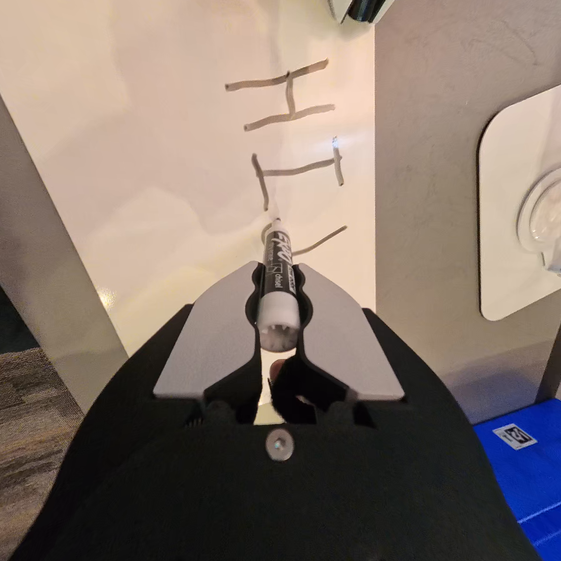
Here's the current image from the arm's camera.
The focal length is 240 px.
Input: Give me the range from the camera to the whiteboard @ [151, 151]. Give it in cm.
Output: 15.3cm
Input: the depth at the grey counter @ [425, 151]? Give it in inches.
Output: 7.9in
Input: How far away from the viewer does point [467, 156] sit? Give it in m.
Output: 0.211m
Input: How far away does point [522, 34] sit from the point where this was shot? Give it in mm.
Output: 187mm
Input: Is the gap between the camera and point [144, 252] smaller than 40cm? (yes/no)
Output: yes
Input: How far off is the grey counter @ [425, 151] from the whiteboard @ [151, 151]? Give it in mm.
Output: 214mm
